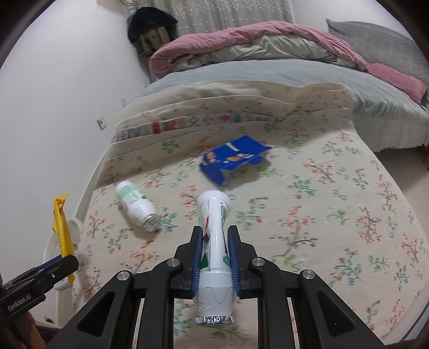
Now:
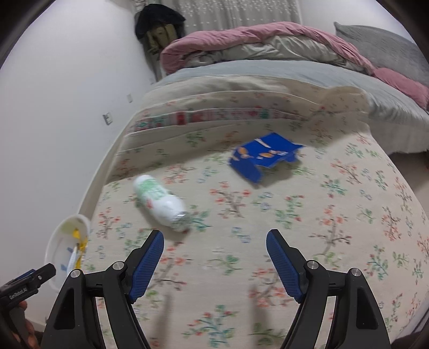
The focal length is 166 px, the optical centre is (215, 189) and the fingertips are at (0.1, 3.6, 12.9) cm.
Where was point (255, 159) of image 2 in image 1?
[221, 164]
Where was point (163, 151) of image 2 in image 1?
[142, 158]
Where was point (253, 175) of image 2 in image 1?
[219, 179]
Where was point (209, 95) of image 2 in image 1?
[180, 104]
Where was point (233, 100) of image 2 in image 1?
[204, 107]
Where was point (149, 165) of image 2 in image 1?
[132, 171]
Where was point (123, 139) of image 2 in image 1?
[108, 148]
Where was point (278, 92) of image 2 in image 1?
[248, 95]
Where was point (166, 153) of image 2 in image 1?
[145, 160]
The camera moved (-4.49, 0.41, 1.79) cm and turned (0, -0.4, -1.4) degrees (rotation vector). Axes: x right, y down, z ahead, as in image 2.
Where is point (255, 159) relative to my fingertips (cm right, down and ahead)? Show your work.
Same point in image 1: (221, 164)
Lens distortion: small
With the camera's turn undone = (221, 164) rotated by (0, 0.4, 1.4) degrees = (223, 164)
Parallax in x = 223 - 255 = -32 px
Pixels from centre = 223 - 215 = 8 px
Depth = (focal length × move right - pixels from centre × move ahead) / parallax = (166 × (-4.49) - 8 × 1.79) / (-32) = (-745.34 - 14.32) / (-32) = -759.66 / (-32) = 23.7 cm
Right of the camera = (x - centre x) × depth / focal length = (255 - 215) × 23.7 / 166 = 5.7 cm
Down from the camera = (y - centre y) × depth / focal length = (159 - 189) × 23.7 / 166 = -4.3 cm
Offset = (right, down, depth) - fingertips = (5.7, -4.3, 23.7) - (0.1, 3.6, 12.9) = (5.6, -7.9, 10.8) cm
Is that point where the fingertips would close? no
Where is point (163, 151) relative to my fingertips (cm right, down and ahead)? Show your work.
Same point in image 1: (142, 158)
Lens distortion: too large to triangulate
Depth ≈ 27.1 cm
Right of the camera ≈ -8.9 cm
Down from the camera ≈ -6.5 cm
Offset = (right, down, depth) - fingertips = (-8.9, -6.5, 27.1) - (0.1, 3.6, 12.9) = (-9.0, -10.1, 14.2) cm
Is that point where the fingertips would close? no
